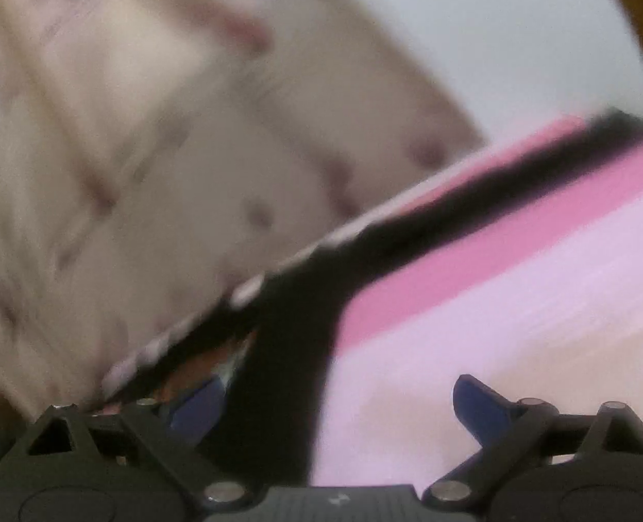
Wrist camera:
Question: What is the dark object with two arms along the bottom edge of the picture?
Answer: It is the gripper that the camera is mounted on.

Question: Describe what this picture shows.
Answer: A blurry close-up from a gripper's camera shows a pale pink surface with a darker pink stripe and a black band, next to a beige material with reddish-brown spots.

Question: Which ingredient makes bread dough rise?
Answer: Yeast

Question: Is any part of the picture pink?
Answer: Yes, there is pink in the picture.

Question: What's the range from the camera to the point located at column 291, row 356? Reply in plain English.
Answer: The depth of the point located at column 291, row 356 is 15 inches.

